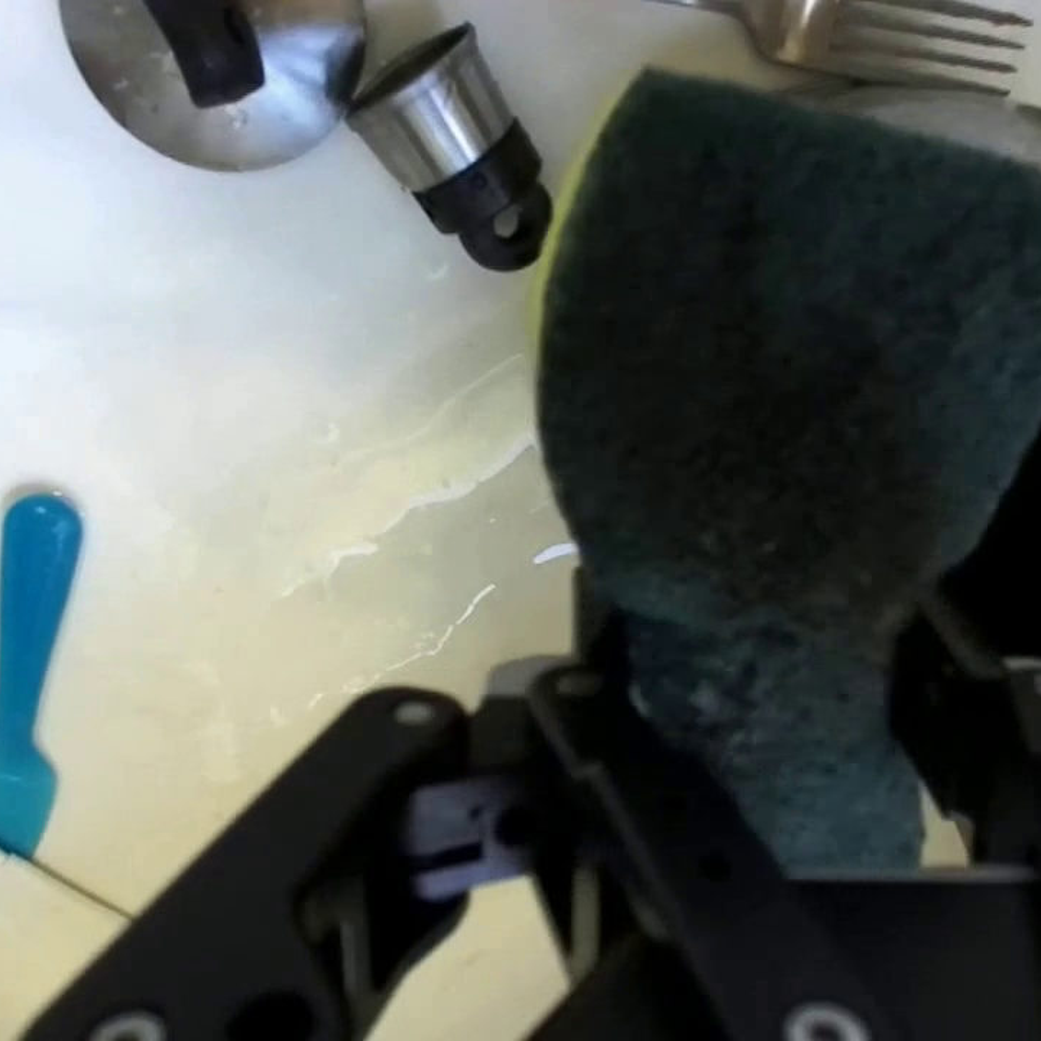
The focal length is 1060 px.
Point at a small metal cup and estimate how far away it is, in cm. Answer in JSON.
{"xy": [446, 132], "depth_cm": 27.3}
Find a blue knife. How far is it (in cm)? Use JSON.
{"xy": [36, 665], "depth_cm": 34.7}
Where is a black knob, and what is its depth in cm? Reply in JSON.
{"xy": [213, 55], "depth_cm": 24.2}
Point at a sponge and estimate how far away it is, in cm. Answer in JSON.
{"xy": [807, 347], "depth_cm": 12.0}
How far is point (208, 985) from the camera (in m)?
0.08
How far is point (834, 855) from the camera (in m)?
0.15
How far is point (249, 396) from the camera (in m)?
0.33
